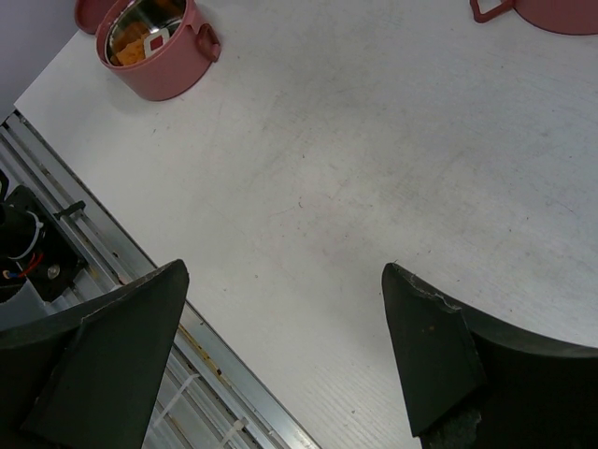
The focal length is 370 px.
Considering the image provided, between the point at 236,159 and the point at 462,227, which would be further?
the point at 236,159

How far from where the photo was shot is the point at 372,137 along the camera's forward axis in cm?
38.5

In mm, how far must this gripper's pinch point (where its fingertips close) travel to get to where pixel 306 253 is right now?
219

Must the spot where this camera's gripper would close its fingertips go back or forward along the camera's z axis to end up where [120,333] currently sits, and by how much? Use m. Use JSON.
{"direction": "back", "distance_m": 0.055}

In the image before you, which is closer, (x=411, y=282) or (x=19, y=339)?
(x=19, y=339)

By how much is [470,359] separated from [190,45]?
49.1 cm

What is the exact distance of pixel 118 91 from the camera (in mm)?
544

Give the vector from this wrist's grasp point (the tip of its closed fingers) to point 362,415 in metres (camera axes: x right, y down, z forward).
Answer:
(0.059, 0.140, 0.158)

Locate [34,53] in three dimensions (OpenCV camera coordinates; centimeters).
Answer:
(-47.0, -31.2, 64.1)

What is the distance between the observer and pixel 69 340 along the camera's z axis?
0.243 feet

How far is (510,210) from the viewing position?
1.048 ft

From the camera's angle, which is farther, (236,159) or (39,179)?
(39,179)

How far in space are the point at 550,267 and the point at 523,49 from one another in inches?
8.71

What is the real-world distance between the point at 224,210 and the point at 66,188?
10.77 inches

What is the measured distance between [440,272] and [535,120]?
169 mm

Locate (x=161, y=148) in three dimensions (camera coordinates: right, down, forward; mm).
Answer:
(-181, -107, 478)

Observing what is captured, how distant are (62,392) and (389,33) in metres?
0.459

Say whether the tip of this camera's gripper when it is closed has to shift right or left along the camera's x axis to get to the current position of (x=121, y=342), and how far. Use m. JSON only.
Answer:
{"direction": "left", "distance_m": 0.040}

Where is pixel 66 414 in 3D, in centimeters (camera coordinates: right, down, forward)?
(-4.7, 3.8, 7.4)

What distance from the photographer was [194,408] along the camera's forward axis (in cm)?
35.8

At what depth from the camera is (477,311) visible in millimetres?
94

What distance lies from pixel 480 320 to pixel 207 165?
0.402 meters

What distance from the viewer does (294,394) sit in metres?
0.329

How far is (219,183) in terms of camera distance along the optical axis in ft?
1.412

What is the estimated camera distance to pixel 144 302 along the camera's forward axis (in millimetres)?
108

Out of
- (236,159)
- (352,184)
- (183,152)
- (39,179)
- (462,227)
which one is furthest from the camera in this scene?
(39,179)

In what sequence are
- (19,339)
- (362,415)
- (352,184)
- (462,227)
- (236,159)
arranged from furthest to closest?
(236,159) > (352,184) > (462,227) > (362,415) > (19,339)
